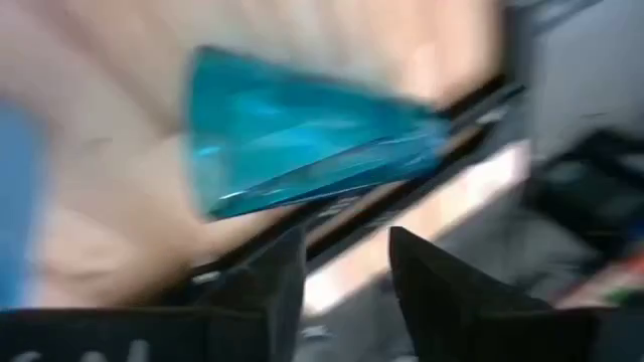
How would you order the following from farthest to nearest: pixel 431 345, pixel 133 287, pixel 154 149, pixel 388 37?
pixel 133 287 → pixel 388 37 → pixel 154 149 → pixel 431 345

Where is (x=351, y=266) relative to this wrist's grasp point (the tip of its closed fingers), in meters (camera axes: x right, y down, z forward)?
(0.027, 0.078, 0.271)

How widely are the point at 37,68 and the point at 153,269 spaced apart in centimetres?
16.4

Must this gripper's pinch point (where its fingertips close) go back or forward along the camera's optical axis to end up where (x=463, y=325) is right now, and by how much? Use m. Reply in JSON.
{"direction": "back", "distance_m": 0.048}

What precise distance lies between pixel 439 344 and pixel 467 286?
0.052 ft

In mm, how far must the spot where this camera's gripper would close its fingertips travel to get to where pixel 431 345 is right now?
42

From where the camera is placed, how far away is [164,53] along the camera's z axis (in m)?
0.180

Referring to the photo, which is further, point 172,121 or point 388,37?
point 388,37

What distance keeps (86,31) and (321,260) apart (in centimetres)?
24.9

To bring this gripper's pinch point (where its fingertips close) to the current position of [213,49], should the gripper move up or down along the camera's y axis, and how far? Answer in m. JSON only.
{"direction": "up", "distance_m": 0.096}

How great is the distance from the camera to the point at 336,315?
1.432 ft

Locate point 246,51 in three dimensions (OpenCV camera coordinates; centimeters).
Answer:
(-4.4, -8.0, 19.8)

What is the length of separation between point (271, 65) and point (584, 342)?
0.205 metres

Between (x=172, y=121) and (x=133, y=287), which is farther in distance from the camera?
(x=133, y=287)

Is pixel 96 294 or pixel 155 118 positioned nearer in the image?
pixel 155 118

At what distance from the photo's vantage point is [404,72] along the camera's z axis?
0.841ft

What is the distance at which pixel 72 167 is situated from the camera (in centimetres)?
19.3

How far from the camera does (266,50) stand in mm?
202

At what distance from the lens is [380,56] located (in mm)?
239

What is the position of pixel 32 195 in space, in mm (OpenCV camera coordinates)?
(-170, 7, 193)

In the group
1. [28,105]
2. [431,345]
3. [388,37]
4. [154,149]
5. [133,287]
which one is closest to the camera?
[431,345]

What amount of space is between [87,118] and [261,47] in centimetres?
10.7

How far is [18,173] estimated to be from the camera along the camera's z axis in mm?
183

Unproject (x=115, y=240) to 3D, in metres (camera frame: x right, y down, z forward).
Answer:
(-0.147, 0.041, 0.234)

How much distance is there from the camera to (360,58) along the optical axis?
23.3 centimetres

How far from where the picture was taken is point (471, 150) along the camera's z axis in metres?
0.323

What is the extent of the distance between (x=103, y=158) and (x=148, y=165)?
0.025 metres
